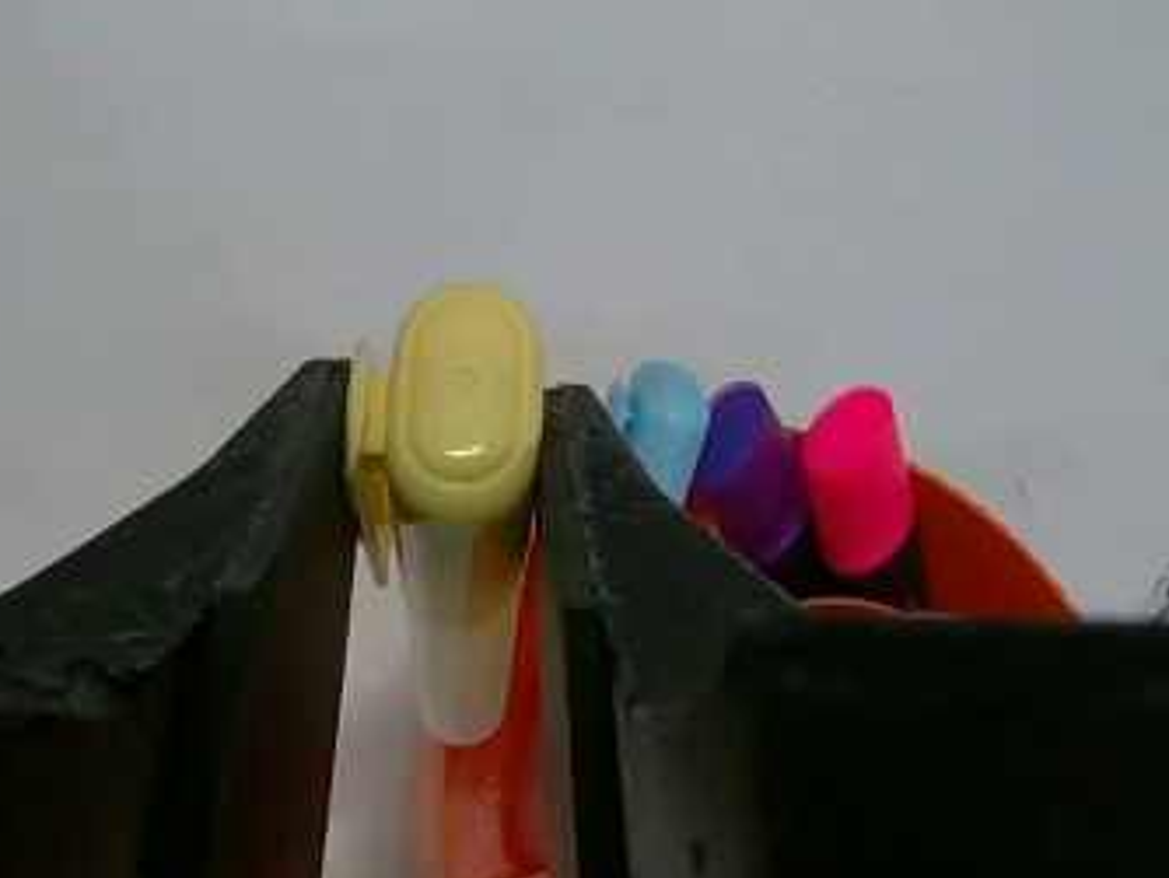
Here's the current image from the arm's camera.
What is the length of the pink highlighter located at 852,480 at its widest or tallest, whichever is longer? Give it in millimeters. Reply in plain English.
In real life, the pink highlighter located at 852,480 is about 40 mm long.

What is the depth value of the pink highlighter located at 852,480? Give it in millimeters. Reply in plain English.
Looking through the camera, the pink highlighter located at 852,480 is about 282 mm away.

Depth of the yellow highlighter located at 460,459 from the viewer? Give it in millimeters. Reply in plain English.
The image puts the yellow highlighter located at 460,459 at a depth of 124 mm.

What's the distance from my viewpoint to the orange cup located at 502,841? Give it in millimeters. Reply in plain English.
From where the picture was taken, the orange cup located at 502,841 is about 304 mm away.

